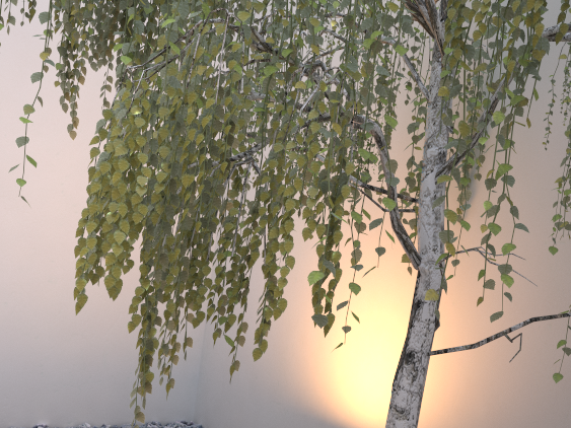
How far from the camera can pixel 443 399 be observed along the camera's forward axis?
122 inches

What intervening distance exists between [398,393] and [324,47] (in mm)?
2109

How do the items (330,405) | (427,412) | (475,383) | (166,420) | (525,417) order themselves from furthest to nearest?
(166,420) → (330,405) → (427,412) → (475,383) → (525,417)

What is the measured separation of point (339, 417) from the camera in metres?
3.63

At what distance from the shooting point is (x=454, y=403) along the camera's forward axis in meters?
3.04

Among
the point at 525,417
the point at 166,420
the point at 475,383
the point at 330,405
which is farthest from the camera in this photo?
the point at 166,420

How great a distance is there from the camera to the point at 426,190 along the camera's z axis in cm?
248

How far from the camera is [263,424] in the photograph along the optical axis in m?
4.14

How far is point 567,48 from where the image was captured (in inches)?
112

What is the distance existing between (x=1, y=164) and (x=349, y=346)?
1824mm

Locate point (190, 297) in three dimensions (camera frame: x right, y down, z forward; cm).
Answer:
(-20, 18, 185)

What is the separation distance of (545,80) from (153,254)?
171 centimetres

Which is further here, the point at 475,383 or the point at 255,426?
the point at 255,426

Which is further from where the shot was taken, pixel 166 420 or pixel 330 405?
pixel 166 420

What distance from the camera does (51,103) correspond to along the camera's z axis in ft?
14.2

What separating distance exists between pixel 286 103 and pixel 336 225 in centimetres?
37

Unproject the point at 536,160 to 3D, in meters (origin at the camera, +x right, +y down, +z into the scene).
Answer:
(0.85, -0.19, 2.89)

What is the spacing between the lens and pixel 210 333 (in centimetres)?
470

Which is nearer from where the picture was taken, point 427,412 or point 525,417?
point 525,417

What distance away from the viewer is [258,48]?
5.92ft

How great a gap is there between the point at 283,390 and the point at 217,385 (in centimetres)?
64

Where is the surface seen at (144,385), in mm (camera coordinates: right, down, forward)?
(-268, 334, 1689)

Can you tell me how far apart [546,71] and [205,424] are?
2.69 meters
